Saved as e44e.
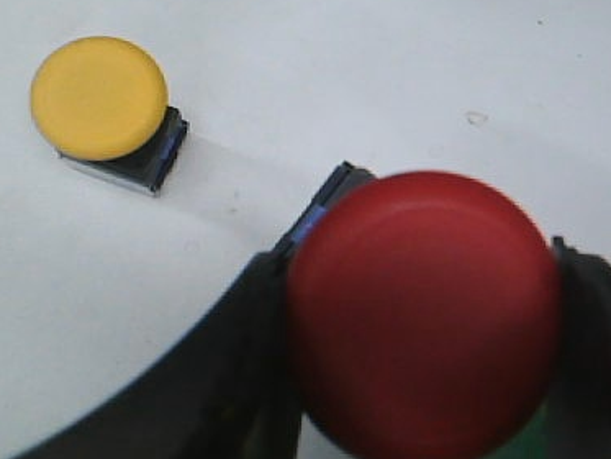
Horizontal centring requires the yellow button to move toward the right.
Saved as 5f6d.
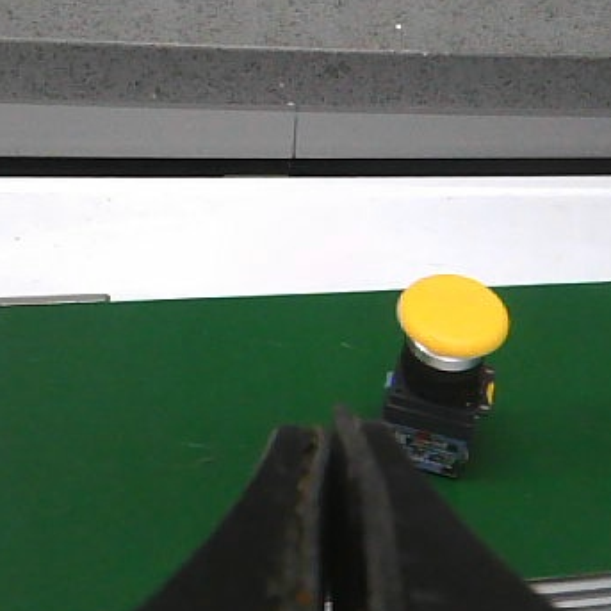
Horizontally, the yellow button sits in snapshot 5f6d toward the right.
